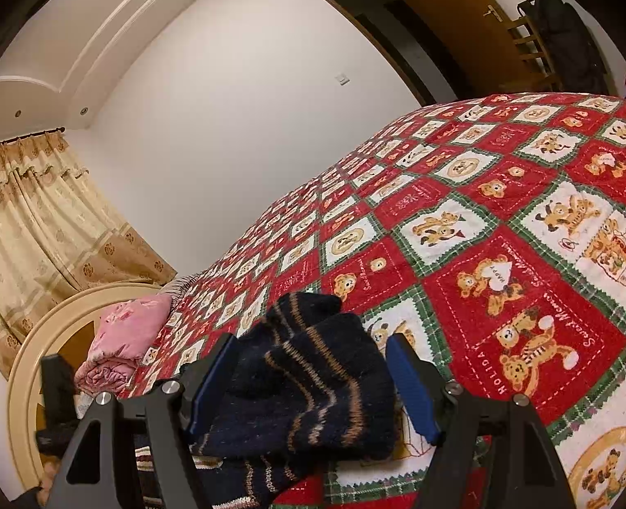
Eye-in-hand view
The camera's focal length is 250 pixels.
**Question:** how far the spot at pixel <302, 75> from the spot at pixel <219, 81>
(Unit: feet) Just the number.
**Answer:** 2.3

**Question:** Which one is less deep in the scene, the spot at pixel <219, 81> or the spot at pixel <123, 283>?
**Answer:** spot at pixel <123, 283>

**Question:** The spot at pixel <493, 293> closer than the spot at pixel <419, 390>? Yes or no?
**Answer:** no

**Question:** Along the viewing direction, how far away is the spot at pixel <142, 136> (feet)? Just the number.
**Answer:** 5.8

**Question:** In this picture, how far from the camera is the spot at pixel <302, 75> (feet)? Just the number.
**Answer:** 5.6

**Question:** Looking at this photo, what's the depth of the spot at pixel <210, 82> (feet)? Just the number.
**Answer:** 5.5

